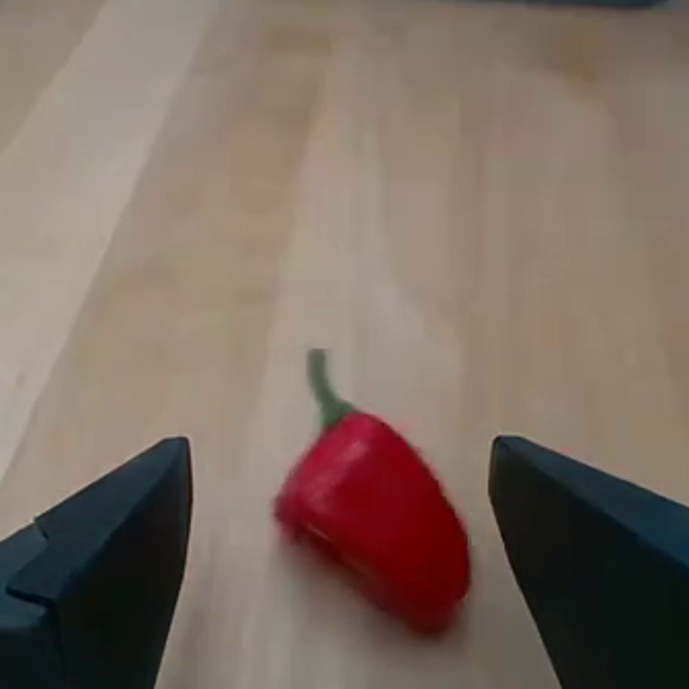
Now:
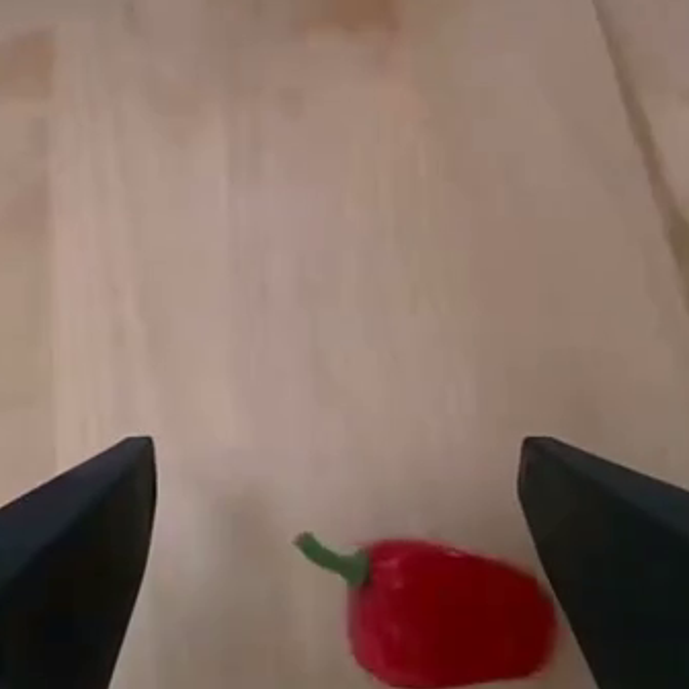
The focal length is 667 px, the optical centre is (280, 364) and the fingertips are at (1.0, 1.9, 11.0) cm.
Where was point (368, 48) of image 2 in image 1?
[571, 88]
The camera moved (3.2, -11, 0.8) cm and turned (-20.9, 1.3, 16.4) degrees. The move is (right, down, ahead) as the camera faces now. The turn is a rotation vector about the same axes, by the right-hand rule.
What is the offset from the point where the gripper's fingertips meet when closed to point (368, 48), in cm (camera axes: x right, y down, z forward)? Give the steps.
Match in image 1: (571, 88)
Lens distortion: small
With the camera's turn undone = (571, 88) rotated by (20.9, -1.3, -16.4) degrees = (481, -360)
Disparity in y = -360 - 48 = -408 px
Pixels from centre = -360 - 364 = -724 px
Depth = (focal length * move down - pixels from centre * move ahead) / disparity = (667 * (-11) - (-724) * 0.8) / (-408) = (-7337 - (-579.2)) / (-408) = -6757.8 / (-408) = 16.6 cm
Right of the camera = (x - centre x) * depth / focal length = (368 - 280) * 16.6 / 667 = 2.2 cm
Down from the camera = (y - centre y) * depth / focal length = (48 - 364) * 16.6 / 667 = -7.9 cm
Offset = (right, down, depth) - fingertips = (2.2, -7.9, 16.6) - (1.0, 1.9, 11.0) = (1.2, -9.8, 5.6) cm
Between the fingers? no
